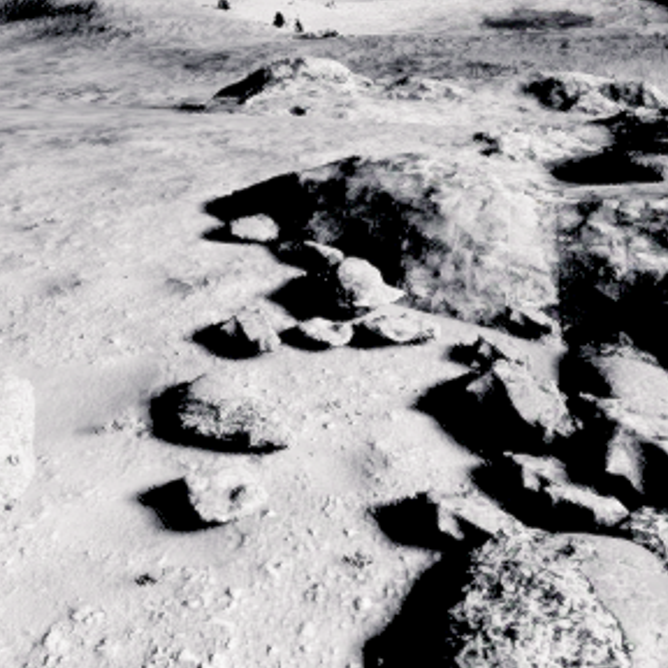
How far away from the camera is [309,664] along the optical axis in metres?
3.75

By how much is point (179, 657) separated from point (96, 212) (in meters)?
8.23

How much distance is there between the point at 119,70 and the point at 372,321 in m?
77.3

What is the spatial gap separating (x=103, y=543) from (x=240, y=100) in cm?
2866

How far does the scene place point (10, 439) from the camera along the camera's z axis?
513 cm

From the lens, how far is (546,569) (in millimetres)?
4038

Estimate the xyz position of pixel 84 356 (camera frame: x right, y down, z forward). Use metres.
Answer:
(-1.99, 0.21, 6.66)

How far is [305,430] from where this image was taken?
5.83m

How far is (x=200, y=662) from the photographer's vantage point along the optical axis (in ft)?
12.3

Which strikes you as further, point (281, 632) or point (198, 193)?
point (198, 193)

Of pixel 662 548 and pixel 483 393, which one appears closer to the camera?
pixel 662 548

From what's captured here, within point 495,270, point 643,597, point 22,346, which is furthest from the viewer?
point 495,270

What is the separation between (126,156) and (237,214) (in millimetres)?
5301

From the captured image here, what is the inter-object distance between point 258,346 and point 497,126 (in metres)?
24.8

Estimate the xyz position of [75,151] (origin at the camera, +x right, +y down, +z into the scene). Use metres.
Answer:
(-4.77, -3.44, 15.78)

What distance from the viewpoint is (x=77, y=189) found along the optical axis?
40.3 feet

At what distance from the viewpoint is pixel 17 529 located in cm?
460

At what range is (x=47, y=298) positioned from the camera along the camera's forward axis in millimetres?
7747

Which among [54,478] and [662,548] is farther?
[54,478]

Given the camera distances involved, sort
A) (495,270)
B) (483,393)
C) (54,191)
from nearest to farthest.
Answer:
1. (483,393)
2. (495,270)
3. (54,191)

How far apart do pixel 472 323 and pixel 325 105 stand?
23188 millimetres

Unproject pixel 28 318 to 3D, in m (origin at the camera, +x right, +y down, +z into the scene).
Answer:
(-2.62, -0.10, 7.28)

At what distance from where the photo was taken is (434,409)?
630 centimetres
